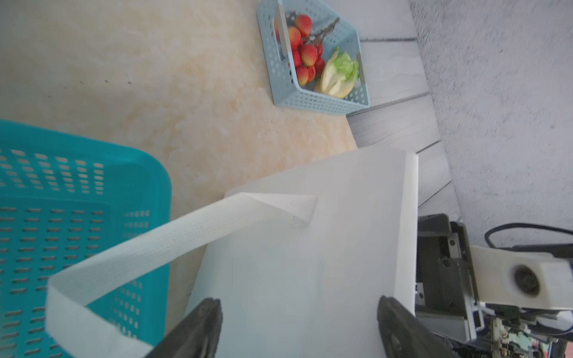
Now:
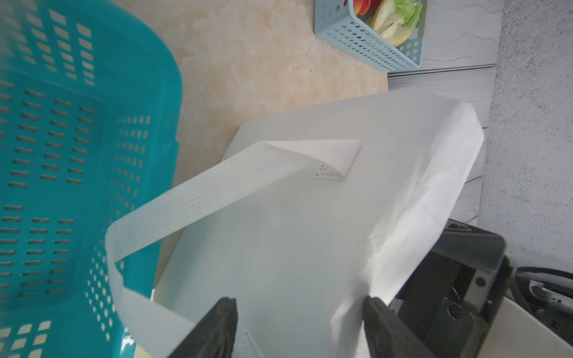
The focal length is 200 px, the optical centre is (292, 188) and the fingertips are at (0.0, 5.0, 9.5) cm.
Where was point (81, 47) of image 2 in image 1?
[95, 174]
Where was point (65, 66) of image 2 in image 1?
[81, 187]
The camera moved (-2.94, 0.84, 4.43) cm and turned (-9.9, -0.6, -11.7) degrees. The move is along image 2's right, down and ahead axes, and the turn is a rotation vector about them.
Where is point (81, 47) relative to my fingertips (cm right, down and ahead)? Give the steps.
In image 1: (95, 174)
Lens distortion: small, but non-square pixels can throw off triangulation
Depth by eye: about 13.4 cm
Right of the camera: about -14.2 cm
Down from the camera: about -8.9 cm
From the fingertips = (right, down, depth) - fingertips = (-14.2, -8.9, 13.4) - (0.0, 5.0, 9.5) = (-14.2, -13.9, 3.9) cm
If I closed now, would that point be between the fingertips? no
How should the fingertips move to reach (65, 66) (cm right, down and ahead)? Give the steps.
In image 1: (81, 187)
Lens distortion: small, but non-square pixels can throw off triangulation
Depth by eye: about 15.2 cm
Right of the camera: about -17.3 cm
Down from the camera: about -8.7 cm
From the fingertips = (right, down, depth) - fingertips = (-17.3, -8.7, 15.2) - (0.0, 5.0, 9.5) = (-17.3, -13.7, 5.7) cm
If I closed now, would that point be between the fingertips? no
